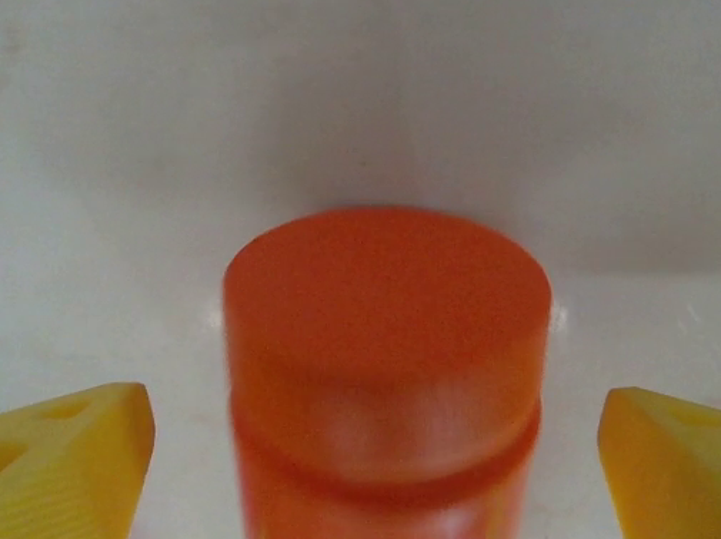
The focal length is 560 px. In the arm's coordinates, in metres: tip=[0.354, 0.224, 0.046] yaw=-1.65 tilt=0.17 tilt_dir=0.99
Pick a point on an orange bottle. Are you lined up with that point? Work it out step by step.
Orange bottle: at (389, 327)
Where the gripper would land: (376, 412)
Error right in the image ≈ 0.002 m
Error up in the image ≈ 0.020 m
Image right, in the arm's axes = (cos(yaw), sin(yaw)) = (cos(-1.65), sin(-1.65)) = (-0.079, -0.997)
Image up, in the arm's axes = (-sin(yaw), cos(yaw)) = (0.997, -0.079)
Move = error right × image right + error up × image up = 0.002 × (-0.079, -0.997) + 0.020 × (0.997, -0.079) = (0.020, -0.004) m
Target = tip + move = (0.354, 0.224) + (0.020, -0.004) = (0.374, 0.220) m
Distance to move = √(0.020² + (-0.004)²) = 0.02040 m
Lined up (within 0.02 m)? 0.02040 ≥ 0.02, so no
